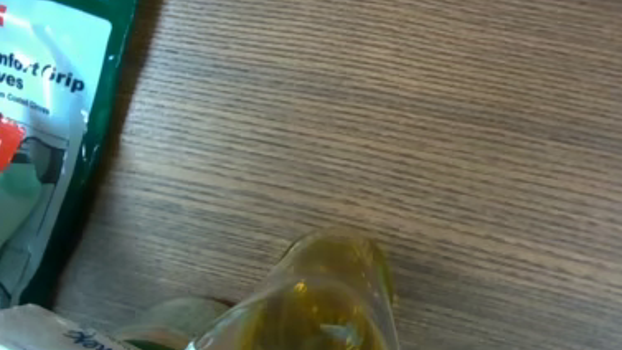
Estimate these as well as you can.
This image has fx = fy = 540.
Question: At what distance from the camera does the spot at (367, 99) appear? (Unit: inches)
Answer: 8.0

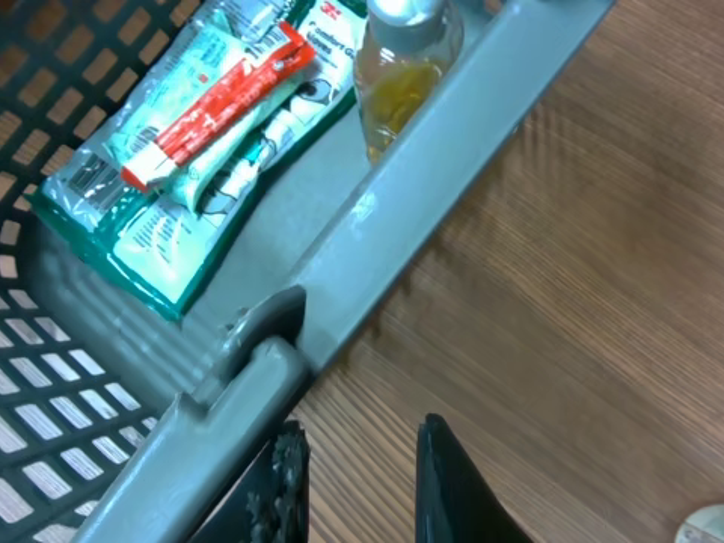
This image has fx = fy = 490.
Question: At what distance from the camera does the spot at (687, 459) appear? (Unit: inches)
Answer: 12.8

